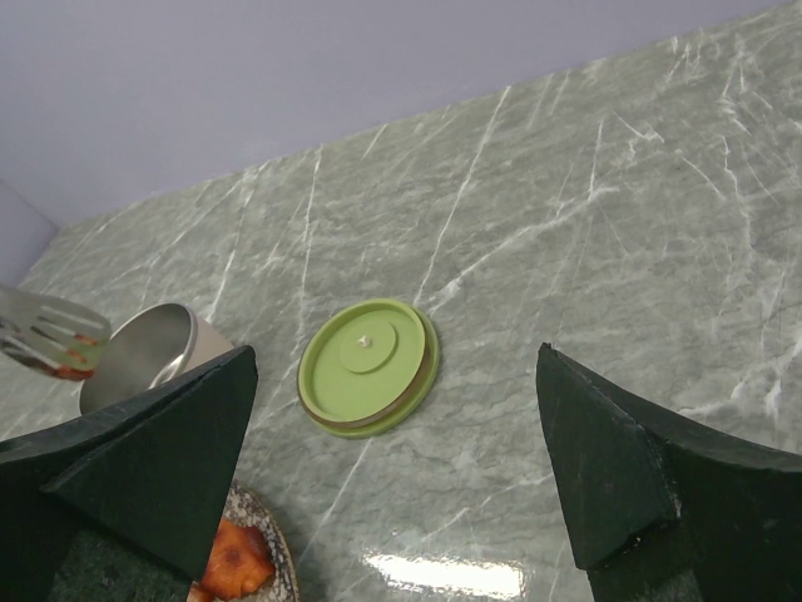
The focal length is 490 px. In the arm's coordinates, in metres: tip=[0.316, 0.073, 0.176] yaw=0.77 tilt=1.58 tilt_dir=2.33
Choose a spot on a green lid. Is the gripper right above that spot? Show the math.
Green lid: at (369, 364)
Spot straight below the gripper: (532, 519)
Gap right in the image ~ -0.099 m
Gap up in the image ~ 0.116 m
Image right, in the arm's axes = (cos(yaw), sin(yaw)) = (cos(0.77), sin(0.77)) = (0.718, 0.696)
Image up, in the arm's axes = (-sin(yaw), cos(yaw)) = (-0.696, 0.718)
Move = gap right * image right + gap up * image up = -0.099 * (0.718, 0.696) + 0.116 * (-0.696, 0.718) = (-0.152, 0.014) m
Target = tip + move = (0.316, 0.073) + (-0.152, 0.014) = (0.164, 0.087) m
Distance to move = sqrt((-0.152)**2 + 0.014**2) = 0.153 m
Lined up (within 0.02 m)? 0.153 >= 0.02, so no
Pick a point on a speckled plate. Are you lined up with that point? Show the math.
Speckled plate: at (243, 511)
Spot straight below the gripper: (532, 519)
Gap right in the image ~ -0.186 m
Gap up in the image ~ 0.021 m
Image right, in the arm's axes = (cos(yaw), sin(yaw)) = (cos(0.77), sin(0.77)) = (0.718, 0.696)
Image up, in the arm's axes = (-sin(yaw), cos(yaw)) = (-0.696, 0.718)
Move = gap right * image right + gap up * image up = -0.186 * (0.718, 0.696) + 0.021 * (-0.696, 0.718) = (-0.148, -0.114) m
Target = tip + move = (0.316, 0.073) + (-0.148, -0.114) = (0.168, -0.041) m
Distance to move = sqrt((-0.148)**2 + (-0.114)**2) = 0.187 m
Lined up (within 0.02 m)? 0.187 >= 0.02, so no
